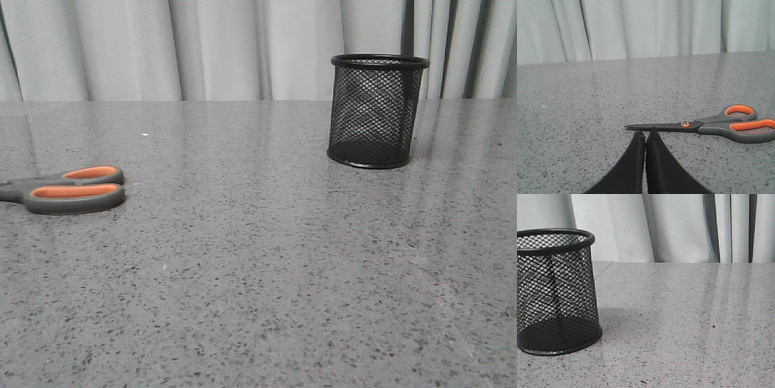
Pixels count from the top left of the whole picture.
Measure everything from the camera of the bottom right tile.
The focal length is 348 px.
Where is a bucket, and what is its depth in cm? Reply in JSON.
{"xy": [550, 290], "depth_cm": 29.9}
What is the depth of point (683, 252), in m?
0.633
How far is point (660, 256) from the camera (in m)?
0.637
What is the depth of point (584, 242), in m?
0.297
